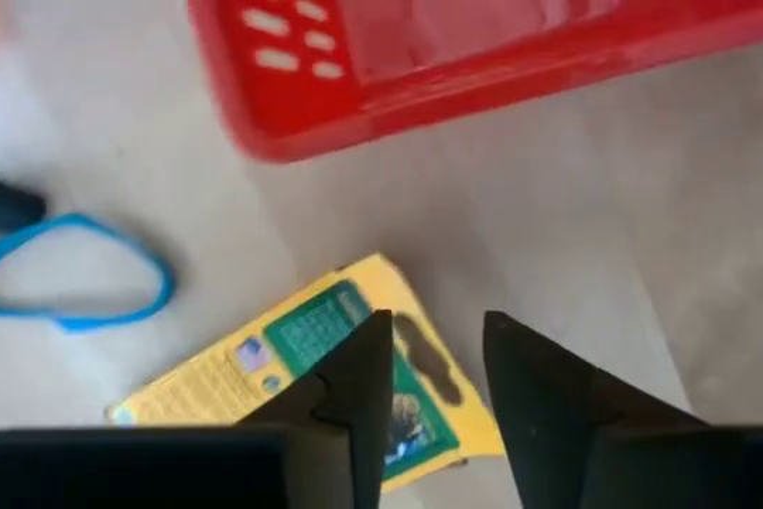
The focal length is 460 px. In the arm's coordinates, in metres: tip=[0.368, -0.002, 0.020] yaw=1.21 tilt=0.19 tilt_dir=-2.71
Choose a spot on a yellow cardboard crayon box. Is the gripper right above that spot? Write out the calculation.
Yellow cardboard crayon box: pixel (222, 383)
Where the gripper would land: (449, 292)
Gap right in the picture: about -0.066 m
Gap up in the picture: about -0.026 m
Picture right, in the arm's axes = (cos(yaw), sin(yaw)) = (cos(1.21), sin(1.21)) = (0.353, 0.936)
Picture up, in the arm's axes = (-sin(yaw), cos(yaw)) = (-0.936, 0.353)
Move = gap right * picture right + gap up * picture up = -0.066 * (0.353, 0.936) + (-0.026) * (-0.936, 0.353) = (0.001, -0.071) m
Goal = tip + move = (0.368, -0.002) + (0.001, -0.071) = (0.369, -0.073) m
Distance to move = sqrt(0.001^2 + (-0.071)^2) = 0.071 m
Lined up (within 0.02 m)? 0.071 >= 0.02, so no
